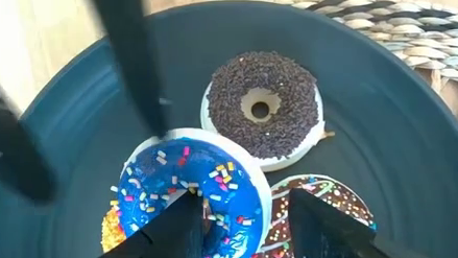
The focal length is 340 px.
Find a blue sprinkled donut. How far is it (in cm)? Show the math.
Location: (179, 164)
Endpoints: (130, 157), (262, 242)
Apparent size = √((262 − 130)² + (242 − 157)²) = 157 px
Actual size ≈ 4.6 cm
Distance from the camera = focal length × actual size / apparent size = 340 × 4.6 / 157 = 10.0 cm
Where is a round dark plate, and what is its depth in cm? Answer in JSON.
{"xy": [400, 154], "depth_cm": 13.2}
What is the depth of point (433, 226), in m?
0.126
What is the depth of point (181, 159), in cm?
9.5
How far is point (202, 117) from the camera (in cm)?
14.3
